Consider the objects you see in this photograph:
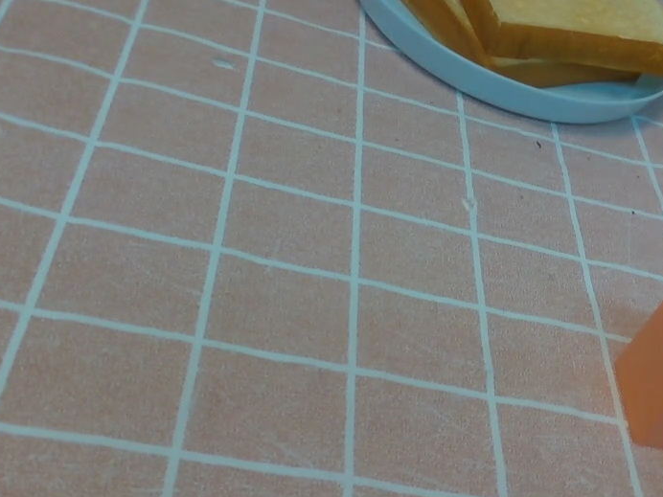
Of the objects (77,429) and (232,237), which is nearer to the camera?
(77,429)

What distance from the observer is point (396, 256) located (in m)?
0.356

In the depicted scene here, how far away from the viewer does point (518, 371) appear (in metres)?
0.330

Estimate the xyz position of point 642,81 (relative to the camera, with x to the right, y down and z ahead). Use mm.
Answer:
(167, -90, 460)

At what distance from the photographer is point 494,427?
1.003 ft

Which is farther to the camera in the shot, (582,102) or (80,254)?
(582,102)

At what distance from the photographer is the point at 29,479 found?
0.774 ft

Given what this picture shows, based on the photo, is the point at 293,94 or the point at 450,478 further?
the point at 293,94

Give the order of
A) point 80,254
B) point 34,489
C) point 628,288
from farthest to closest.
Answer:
point 628,288
point 80,254
point 34,489

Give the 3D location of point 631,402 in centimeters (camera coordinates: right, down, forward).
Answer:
(11.0, 5.7, 30.9)

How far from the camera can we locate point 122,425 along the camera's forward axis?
257mm

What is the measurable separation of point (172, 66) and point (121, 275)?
0.139 metres

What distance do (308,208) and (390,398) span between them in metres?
0.098

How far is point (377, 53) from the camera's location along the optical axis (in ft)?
1.506

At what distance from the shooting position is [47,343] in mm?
270

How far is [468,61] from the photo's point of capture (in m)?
0.418

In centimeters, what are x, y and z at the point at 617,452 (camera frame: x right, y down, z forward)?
(10.6, 7.6, 31.3)

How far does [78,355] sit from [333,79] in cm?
21.6

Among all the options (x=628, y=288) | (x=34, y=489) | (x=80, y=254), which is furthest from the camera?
(x=628, y=288)

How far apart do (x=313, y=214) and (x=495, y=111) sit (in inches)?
5.30

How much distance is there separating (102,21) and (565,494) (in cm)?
29.1

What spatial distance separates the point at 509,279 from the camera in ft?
1.206

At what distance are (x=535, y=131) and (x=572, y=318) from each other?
0.398 ft
